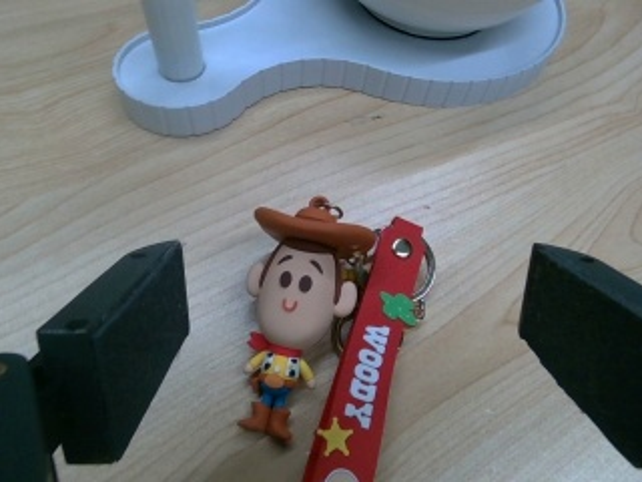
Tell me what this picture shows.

It shows a cartoon cowboy keychain with a red strap lying on a wooden surface between dark gripper fingers, with a pale stand behind it.

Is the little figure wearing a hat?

Yes, it's wearing a brown cowboy-style hat.

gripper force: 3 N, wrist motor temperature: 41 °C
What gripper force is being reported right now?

3 N

What's the 3D distance the red strap at (372,352) to the cowboy-figure keychain at (293,306)? A rough figure will do.

roughly 0.03 metres

Compute the depth of the cowboy-figure keychain at (293,306) in camera coordinates. A rough figure will do.

0.13 metres or so.

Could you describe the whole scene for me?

A small cowboy figure keychain with a red strap lies on a light wood-grain surface. Behind it is a pale base with a curved outline, holding an upright post and the bottom of a rounded object. Dark gripper fingers show at the left and right edges.

